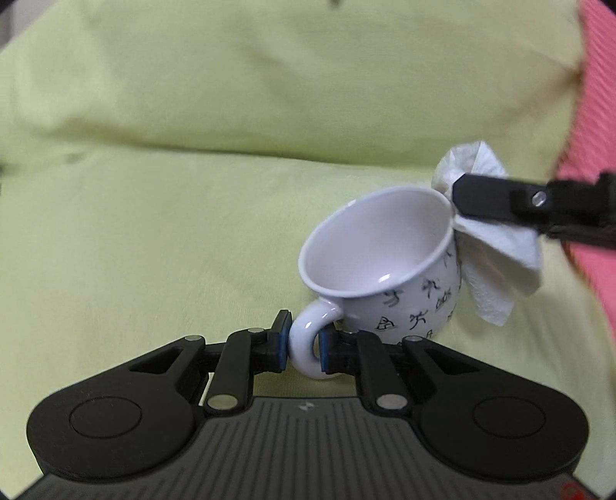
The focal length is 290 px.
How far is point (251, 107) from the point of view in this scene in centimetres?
43.9

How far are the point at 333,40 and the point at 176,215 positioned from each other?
33.7 centimetres

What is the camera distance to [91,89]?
47.4 centimetres

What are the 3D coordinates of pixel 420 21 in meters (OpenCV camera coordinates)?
(0.166, -0.347, 0.295)

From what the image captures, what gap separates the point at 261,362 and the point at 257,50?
0.464m

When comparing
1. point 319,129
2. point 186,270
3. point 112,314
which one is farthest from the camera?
point 319,129

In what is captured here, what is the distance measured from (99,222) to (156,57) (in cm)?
38.0

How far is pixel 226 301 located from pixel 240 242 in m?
0.071

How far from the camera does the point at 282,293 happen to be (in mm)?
219

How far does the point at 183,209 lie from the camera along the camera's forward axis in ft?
1.003

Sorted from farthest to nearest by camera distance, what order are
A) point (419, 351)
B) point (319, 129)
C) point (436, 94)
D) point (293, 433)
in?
point (319, 129)
point (436, 94)
point (419, 351)
point (293, 433)

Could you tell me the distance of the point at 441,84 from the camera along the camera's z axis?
349 millimetres

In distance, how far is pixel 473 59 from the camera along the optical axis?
0.306 metres

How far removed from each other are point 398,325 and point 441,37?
0.432 meters

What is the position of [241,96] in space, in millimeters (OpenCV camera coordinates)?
(-116, -273, 429)

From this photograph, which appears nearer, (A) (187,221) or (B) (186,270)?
(B) (186,270)

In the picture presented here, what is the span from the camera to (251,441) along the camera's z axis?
0.048 m

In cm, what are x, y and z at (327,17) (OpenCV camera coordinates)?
(2.7, -35.7, 32.0)

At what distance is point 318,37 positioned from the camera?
0.342 metres

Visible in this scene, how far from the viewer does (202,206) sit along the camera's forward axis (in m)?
0.311

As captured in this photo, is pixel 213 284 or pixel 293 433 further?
pixel 213 284

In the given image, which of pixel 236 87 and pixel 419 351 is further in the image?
pixel 236 87

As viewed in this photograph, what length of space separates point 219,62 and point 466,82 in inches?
16.03
